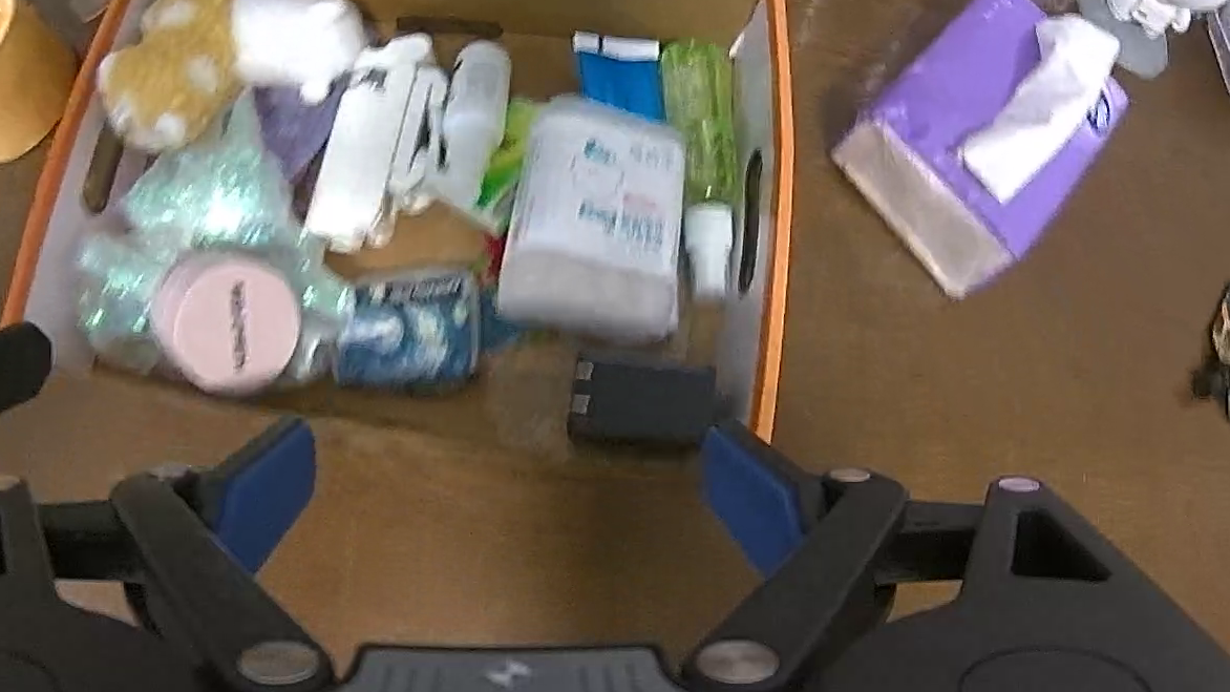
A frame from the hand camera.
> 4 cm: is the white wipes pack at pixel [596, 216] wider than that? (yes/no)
Yes
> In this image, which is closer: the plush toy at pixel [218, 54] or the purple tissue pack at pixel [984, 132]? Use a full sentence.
Weighing the plush toy at pixel [218, 54] against the purple tissue pack at pixel [984, 132] for camera distance, the nearer is the purple tissue pack.
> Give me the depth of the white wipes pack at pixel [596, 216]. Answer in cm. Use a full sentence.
The white wipes pack at pixel [596, 216] appears at a camera distance of 28.4 cm.
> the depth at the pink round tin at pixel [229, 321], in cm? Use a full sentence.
The distance from the camera to the pink round tin at pixel [229, 321] is 29.5 cm.
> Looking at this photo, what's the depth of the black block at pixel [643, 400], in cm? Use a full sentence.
The camera sees the black block at pixel [643, 400] at a depth of 27.9 cm.
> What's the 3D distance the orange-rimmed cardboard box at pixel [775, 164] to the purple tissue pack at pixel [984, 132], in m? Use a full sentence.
The actual distance between the orange-rimmed cardboard box at pixel [775, 164] and the purple tissue pack at pixel [984, 132] is close to 0.096 m.
